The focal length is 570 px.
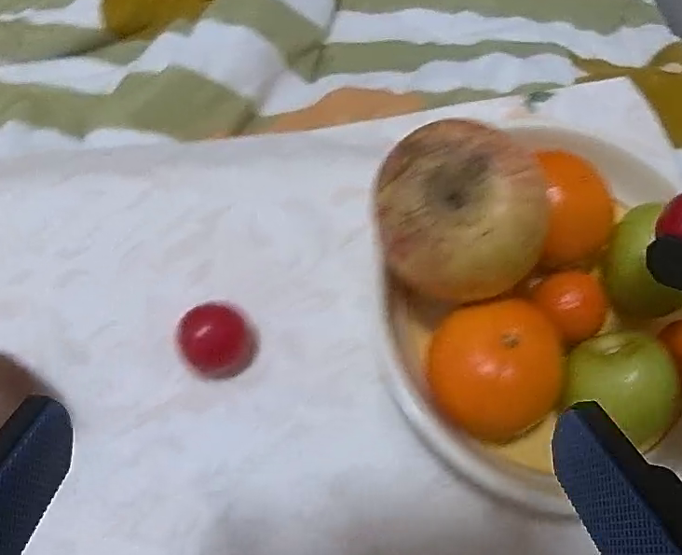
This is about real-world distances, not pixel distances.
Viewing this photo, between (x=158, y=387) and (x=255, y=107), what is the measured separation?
1.171ft

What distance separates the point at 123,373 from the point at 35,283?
7.2 centimetres

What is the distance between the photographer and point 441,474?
23.8 cm

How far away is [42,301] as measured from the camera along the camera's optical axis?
0.26 metres

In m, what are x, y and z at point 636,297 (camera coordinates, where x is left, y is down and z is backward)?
(-0.139, 0.011, -0.244)

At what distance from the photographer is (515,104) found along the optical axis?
344 mm

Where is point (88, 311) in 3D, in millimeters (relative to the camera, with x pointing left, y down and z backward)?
(124, 18, -262)

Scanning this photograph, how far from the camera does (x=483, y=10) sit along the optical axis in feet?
2.17

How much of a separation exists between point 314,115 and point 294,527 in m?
0.41

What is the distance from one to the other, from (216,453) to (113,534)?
2.36 inches

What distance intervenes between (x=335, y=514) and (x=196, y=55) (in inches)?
16.87

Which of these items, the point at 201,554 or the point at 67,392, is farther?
the point at 67,392

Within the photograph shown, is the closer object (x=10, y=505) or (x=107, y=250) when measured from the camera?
(x=10, y=505)

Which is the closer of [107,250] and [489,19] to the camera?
[107,250]

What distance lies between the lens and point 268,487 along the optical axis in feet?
0.76

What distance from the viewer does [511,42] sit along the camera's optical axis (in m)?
0.62

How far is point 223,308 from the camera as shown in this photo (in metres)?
0.24

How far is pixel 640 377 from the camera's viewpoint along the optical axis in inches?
8.04

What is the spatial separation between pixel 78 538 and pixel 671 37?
80.5 cm

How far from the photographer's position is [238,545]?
220mm

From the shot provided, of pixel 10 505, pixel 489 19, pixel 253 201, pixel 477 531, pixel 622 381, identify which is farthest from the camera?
pixel 489 19

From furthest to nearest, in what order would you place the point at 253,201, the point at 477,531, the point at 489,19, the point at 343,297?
the point at 489,19, the point at 253,201, the point at 343,297, the point at 477,531

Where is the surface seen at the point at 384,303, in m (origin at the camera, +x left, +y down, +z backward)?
(-0.018, 0.011, -0.237)
